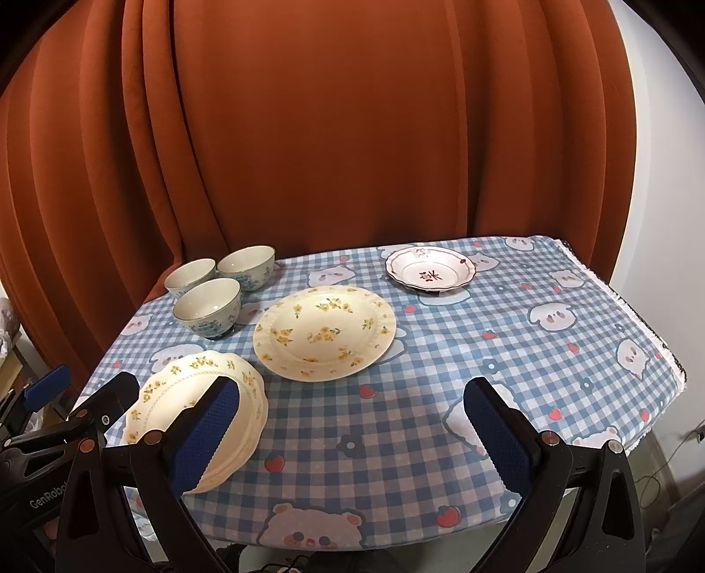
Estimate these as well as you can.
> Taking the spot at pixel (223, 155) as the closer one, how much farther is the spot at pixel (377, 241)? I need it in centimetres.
around 17.4cm
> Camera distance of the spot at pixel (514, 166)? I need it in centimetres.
around 54.3cm
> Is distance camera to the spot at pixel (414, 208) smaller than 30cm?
no
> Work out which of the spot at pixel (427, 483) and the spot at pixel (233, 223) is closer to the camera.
the spot at pixel (427, 483)
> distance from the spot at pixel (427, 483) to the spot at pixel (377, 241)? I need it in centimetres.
around 55.3cm
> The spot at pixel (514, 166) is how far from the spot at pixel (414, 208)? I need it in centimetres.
around 30.6cm
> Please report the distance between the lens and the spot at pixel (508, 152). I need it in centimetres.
around 52.0cm
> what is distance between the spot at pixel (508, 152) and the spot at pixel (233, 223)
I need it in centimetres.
around 70.8cm
